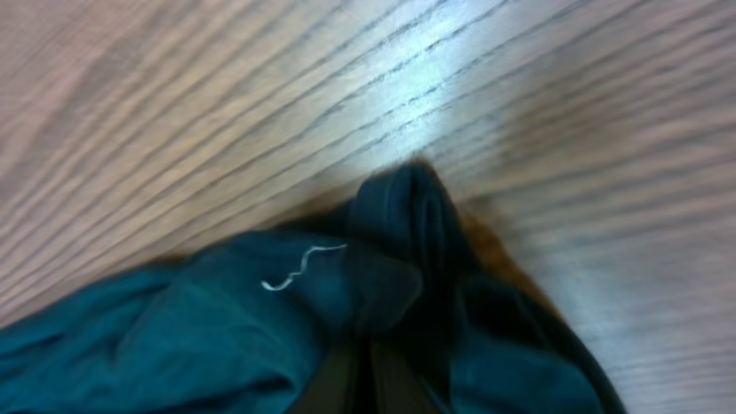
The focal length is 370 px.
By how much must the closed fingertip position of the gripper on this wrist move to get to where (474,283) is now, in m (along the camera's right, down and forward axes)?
(0.041, -0.006, 0.044)

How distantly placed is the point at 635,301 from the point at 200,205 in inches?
7.41

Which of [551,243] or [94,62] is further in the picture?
[94,62]

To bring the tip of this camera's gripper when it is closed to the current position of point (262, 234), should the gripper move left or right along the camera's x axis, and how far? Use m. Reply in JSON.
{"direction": "left", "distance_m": 0.046}

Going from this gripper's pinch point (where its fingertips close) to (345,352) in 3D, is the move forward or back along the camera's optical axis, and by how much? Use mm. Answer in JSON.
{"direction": "back", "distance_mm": 21}

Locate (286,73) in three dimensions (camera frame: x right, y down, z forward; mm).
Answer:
(-31, -52, 147)

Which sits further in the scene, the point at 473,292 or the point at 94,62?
the point at 94,62

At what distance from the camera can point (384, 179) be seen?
147mm

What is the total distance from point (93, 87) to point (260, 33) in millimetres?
95

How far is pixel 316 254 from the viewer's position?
0.158m

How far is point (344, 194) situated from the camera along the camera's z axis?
15.7cm

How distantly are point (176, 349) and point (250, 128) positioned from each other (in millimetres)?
124

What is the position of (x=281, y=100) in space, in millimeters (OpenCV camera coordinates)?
(-34, -43, 151)

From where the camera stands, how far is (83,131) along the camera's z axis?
7.36 inches

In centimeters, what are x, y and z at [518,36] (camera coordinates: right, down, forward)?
(5.0, -5.5, 12.1)

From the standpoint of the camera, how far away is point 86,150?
0.190 meters

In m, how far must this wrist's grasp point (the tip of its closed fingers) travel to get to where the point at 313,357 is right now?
0.081

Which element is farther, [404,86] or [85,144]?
[85,144]

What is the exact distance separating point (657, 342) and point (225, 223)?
0.186 meters

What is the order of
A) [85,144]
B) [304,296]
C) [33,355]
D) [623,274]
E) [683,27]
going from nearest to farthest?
[683,27]
[623,274]
[304,296]
[85,144]
[33,355]

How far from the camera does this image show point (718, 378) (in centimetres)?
13.7

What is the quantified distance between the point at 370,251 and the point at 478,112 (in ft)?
0.214

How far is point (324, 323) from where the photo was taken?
165 millimetres

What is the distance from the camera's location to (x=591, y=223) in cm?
13.2

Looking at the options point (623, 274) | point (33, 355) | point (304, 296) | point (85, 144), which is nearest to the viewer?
point (623, 274)

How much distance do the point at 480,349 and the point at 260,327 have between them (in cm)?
9.5

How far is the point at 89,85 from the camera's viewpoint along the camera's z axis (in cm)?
17.7
